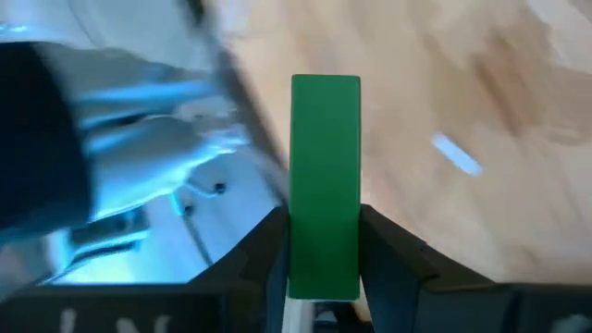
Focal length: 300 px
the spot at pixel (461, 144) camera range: 190 mm
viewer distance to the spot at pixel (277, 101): 265 mm
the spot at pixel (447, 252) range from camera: 214 mm
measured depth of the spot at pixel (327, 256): 94 mm
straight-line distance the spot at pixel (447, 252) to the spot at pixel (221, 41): 262 mm
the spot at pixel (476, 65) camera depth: 173 mm
